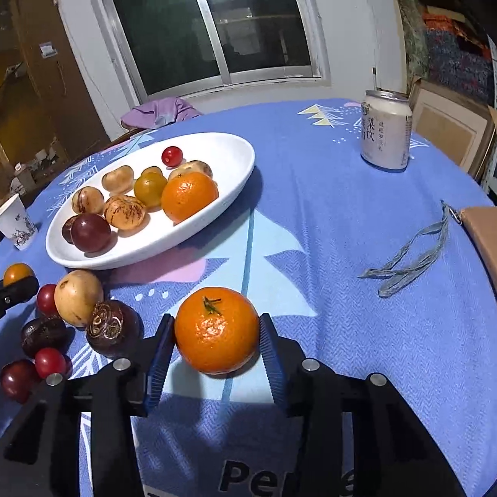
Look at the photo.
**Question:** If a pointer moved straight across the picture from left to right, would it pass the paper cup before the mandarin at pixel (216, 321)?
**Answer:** Yes.

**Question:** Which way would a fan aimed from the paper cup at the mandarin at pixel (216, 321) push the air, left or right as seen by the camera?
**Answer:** Right.

